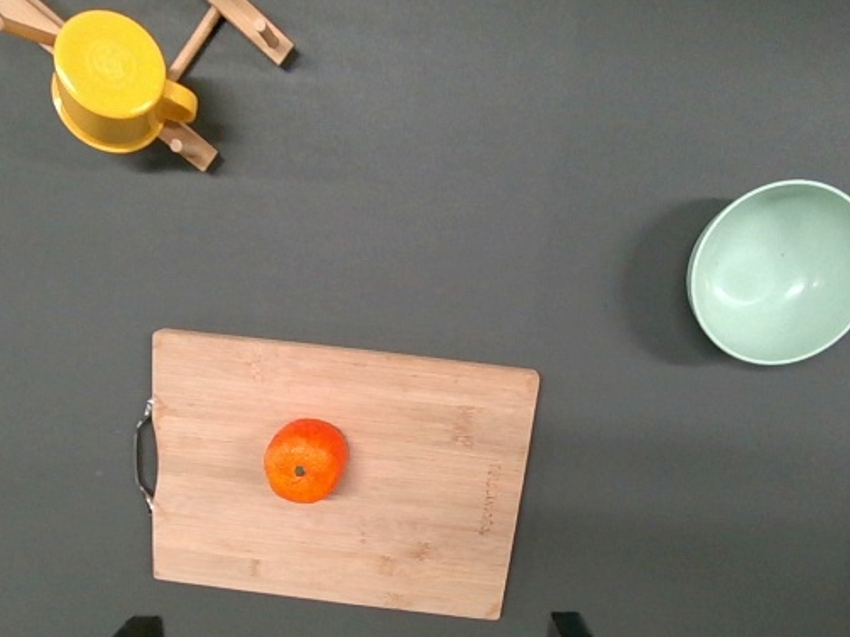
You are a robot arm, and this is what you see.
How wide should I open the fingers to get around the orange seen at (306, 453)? I'd estimate 6.3 centimeters.
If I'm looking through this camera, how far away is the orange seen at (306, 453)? Its depth is about 52.0 centimeters.
